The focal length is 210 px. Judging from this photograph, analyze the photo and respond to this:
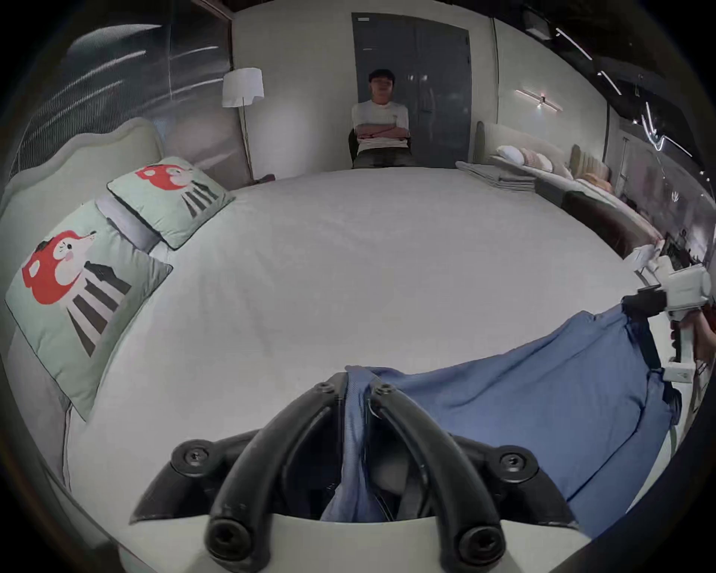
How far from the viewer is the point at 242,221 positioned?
55.0cm

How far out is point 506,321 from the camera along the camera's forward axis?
23.5 cm

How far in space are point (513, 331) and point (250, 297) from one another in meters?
0.379

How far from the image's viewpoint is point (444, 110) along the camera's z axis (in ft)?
6.083

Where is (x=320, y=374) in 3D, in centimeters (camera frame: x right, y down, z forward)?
(-4.0, 9.3, 20.7)

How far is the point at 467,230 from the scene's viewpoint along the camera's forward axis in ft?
1.380

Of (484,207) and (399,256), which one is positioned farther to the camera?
(484,207)

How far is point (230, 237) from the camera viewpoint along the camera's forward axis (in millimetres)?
475

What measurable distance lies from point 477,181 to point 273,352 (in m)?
1.003

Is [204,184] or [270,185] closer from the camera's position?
[204,184]

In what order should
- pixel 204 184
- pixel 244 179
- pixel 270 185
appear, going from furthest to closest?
pixel 244 179 > pixel 270 185 > pixel 204 184

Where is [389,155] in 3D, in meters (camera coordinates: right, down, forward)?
(0.199, -0.840, 1.186)

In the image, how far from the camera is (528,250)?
1.178ft

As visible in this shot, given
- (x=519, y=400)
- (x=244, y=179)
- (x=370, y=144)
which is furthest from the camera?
(x=244, y=179)

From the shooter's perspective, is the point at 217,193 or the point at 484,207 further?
the point at 217,193

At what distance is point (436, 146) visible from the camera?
2180 millimetres

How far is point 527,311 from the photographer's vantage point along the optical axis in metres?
0.242

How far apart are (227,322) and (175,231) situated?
48.6 cm

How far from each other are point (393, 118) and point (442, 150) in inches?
54.32

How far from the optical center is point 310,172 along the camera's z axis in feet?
7.142

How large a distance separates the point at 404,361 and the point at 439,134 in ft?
9.401

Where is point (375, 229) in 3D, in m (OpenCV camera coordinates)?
(0.035, -0.119, 0.436)

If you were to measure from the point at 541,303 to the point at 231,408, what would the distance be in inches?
17.37
